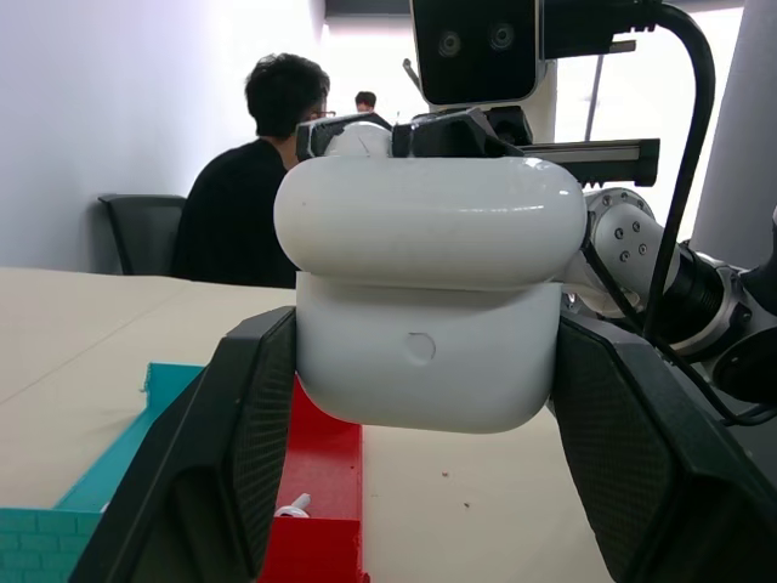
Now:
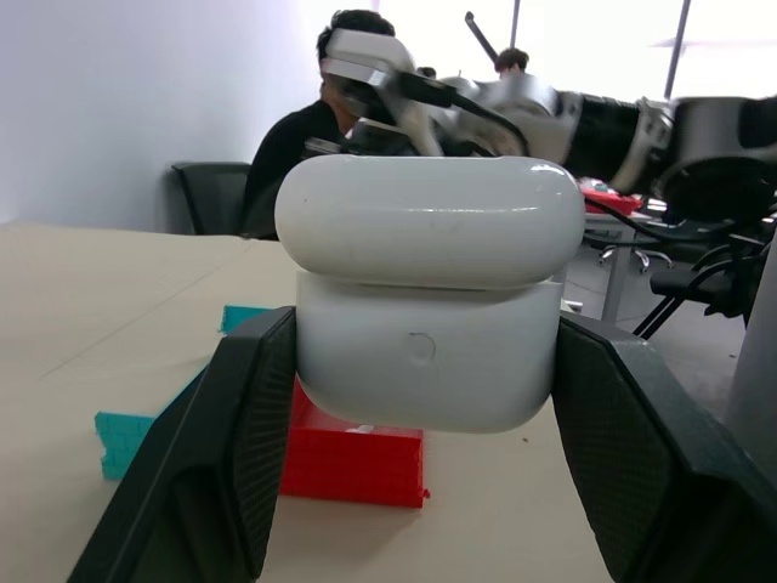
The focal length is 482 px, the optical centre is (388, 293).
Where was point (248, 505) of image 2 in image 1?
on the gripper
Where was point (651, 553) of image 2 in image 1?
on the gripper
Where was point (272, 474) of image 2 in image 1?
on the gripper
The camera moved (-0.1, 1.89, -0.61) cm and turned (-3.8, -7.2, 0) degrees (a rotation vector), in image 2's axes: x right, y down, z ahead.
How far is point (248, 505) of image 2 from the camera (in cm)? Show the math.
Match in image 1: it moves with the camera, so can't triangulate
Estimated depth ~ 6.6 cm
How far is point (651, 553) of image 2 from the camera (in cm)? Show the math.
Match in image 1: it moves with the camera, so can't triangulate
Estimated depth ~ 6.3 cm
